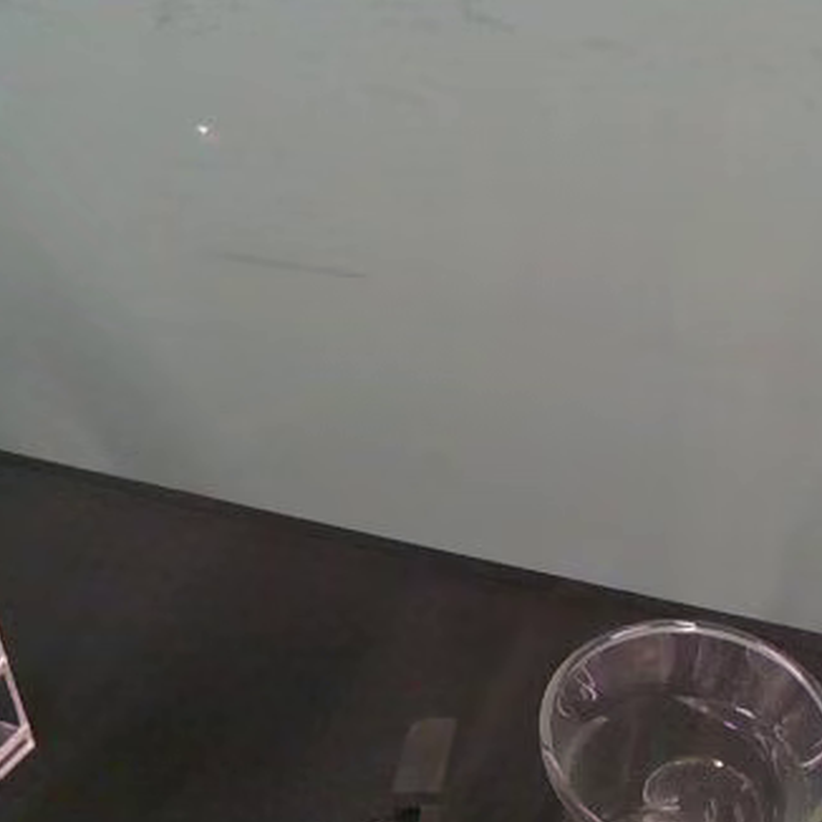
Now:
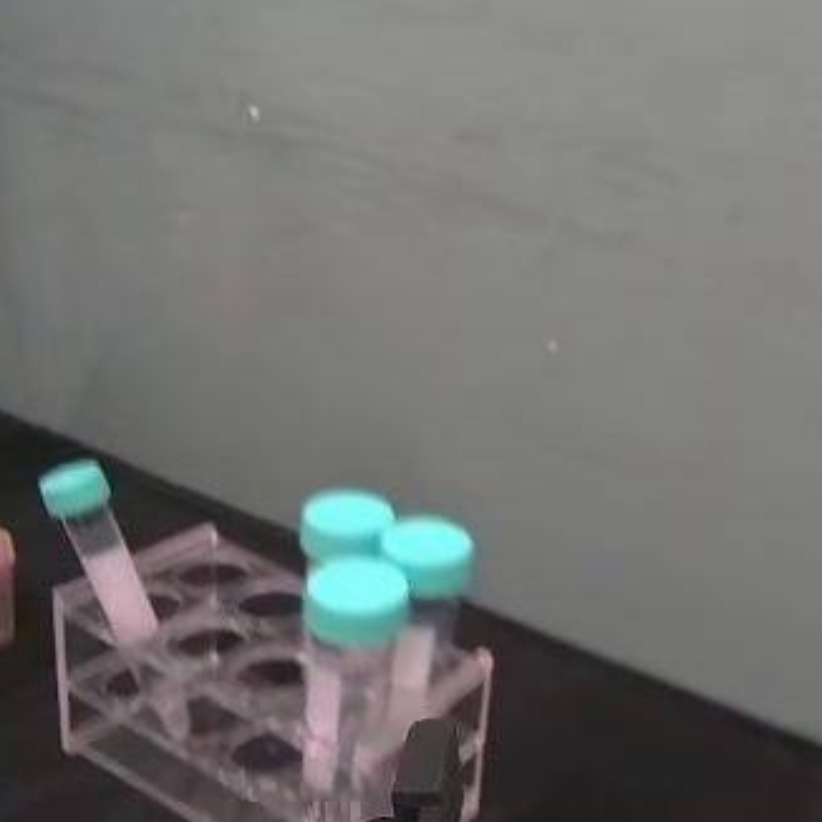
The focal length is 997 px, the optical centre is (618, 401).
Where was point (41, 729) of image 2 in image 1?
out of view
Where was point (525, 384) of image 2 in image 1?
[178, 183]
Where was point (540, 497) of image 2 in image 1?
[231, 318]
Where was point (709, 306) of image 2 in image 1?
[374, 54]
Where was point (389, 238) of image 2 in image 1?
out of view
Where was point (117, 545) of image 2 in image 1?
out of view
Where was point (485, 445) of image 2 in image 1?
[150, 264]
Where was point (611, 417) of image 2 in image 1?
[289, 210]
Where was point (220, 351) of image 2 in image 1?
out of view
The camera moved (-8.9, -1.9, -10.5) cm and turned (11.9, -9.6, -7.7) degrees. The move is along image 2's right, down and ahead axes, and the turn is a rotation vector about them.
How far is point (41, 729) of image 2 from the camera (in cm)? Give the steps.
In image 1: out of view, so can't triangulate
Depth by eye ≈ 41.6 cm
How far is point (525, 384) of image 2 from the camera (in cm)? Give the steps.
In image 1: (178, 183)
Lens distortion: small
Corrected for the turn = (178, 183) rotated by (-11.9, 9.6, 7.7) degrees = (391, 358)
Disparity in x = 391 - 525 = -134 px
Pixels from centre = 391 - 618 = -227 px
Depth = (focal length * move right - pixels from centre * move ahead) / disparity = (997 * (-8.9) - (-227) * (-10.5)) / (-134) = (-8873.3 - 2383.5) / (-134) = -11256.8 / (-134) = 84.0 cm
